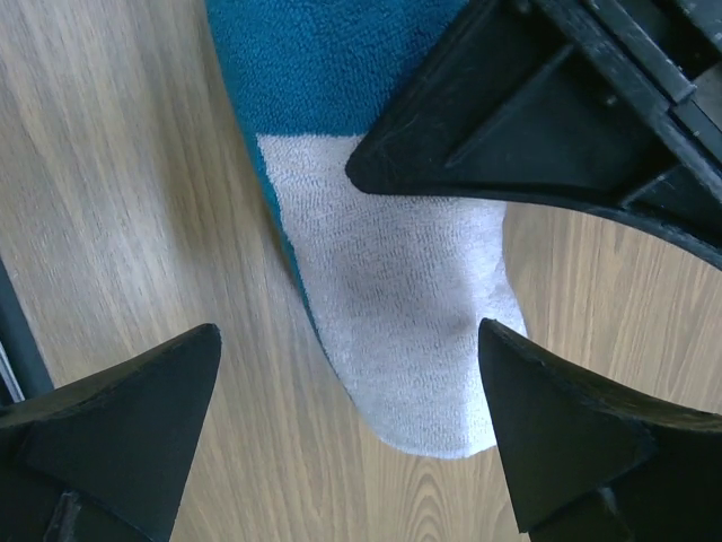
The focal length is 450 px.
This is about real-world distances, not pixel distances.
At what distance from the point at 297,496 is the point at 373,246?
0.601 feet

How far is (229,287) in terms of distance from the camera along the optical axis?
20.6 centimetres

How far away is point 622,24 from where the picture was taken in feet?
0.295

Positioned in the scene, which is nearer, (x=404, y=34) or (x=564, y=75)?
(x=564, y=75)

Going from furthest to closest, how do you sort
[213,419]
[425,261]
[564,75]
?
1. [213,419]
2. [425,261]
3. [564,75]

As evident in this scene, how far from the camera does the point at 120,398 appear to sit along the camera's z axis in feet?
0.289

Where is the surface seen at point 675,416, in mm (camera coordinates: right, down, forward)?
(50, 23, 71)

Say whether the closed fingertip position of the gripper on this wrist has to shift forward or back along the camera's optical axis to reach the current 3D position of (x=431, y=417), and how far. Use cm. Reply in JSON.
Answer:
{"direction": "forward", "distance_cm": 4.0}

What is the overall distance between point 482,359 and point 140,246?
0.475ft

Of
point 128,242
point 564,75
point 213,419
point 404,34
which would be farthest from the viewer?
point 213,419

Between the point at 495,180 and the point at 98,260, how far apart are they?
16.0 cm

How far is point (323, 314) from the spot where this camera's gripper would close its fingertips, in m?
0.043

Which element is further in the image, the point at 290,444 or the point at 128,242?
the point at 290,444

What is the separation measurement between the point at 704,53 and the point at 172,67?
164mm

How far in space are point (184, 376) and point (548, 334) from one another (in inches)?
9.22

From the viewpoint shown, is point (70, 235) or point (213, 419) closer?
point (70, 235)

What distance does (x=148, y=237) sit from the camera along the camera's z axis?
0.187 m

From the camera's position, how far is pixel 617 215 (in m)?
0.113

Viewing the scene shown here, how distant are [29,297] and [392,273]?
0.488ft

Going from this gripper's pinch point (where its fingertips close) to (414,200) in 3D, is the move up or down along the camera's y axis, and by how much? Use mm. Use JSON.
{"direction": "up", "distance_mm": 44}

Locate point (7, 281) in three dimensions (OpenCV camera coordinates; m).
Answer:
(-0.142, 0.003, 0.176)

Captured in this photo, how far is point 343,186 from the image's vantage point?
0.155 m

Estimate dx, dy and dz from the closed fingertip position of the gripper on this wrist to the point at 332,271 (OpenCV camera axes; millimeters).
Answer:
(-7, -20, 26)

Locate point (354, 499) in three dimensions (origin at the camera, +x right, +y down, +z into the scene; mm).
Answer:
(-5, 144, 284)

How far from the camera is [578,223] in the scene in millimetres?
256

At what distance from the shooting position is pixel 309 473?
10.39 inches

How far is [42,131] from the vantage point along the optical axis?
0.530ft
